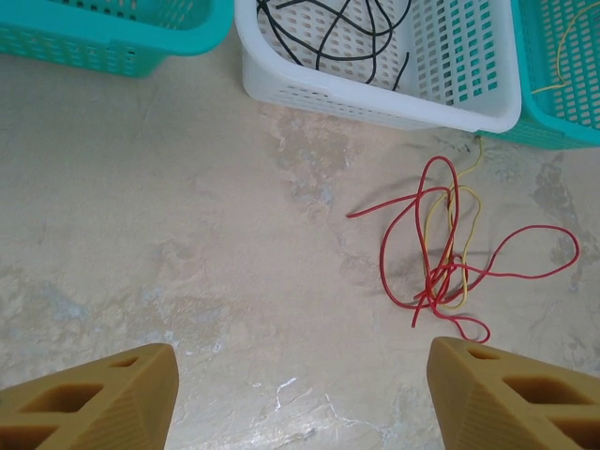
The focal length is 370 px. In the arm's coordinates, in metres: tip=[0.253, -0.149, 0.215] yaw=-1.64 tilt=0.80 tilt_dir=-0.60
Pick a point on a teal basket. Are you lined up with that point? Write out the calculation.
Teal basket: pixel (115, 37)
Spot straight below the gripper: (172, 319)
Offset right in the image: about -0.055 m
Offset up in the image: about 0.141 m
Image right, in the arm's axes = (cos(yaw), sin(yaw)) = (cos(-1.64), sin(-1.64)) = (-0.069, -0.998)
Image up, in the arm's axes = (-sin(yaw), cos(yaw)) = (0.998, -0.069)
Move = offset right * image right + offset up * image up = -0.055 * (-0.069, -0.998) + 0.141 * (0.998, -0.069) = (0.145, 0.045) m
Goal = tip + move = (0.253, -0.149) + (0.145, 0.045) = (0.398, -0.104) m
Distance to move = sqrt(0.145^2 + 0.045^2) = 0.152 m
Lined up (within 0.02 m)? 0.152 >= 0.02, so no
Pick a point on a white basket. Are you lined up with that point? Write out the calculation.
White basket: pixel (459, 82)
Spot straight below the gripper: (172, 319)
Offset right in the image: about 0.247 m
Offset up in the image: about 0.229 m
Image right, in the arm's axes = (cos(yaw), sin(yaw)) = (cos(-1.64), sin(-1.64)) = (-0.069, -0.998)
Image up, in the arm's axes = (-sin(yaw), cos(yaw)) = (0.998, -0.069)
Move = offset right * image right + offset up * image up = 0.247 * (-0.069, -0.998) + 0.229 * (0.998, -0.069) = (0.211, -0.262) m
Goal = tip + move = (0.253, -0.149) + (0.211, -0.262) = (0.464, -0.411) m
Distance to move = sqrt(0.211^2 + (-0.262)^2) = 0.336 m
Lined up (within 0.02 m)? 0.336 >= 0.02, so no
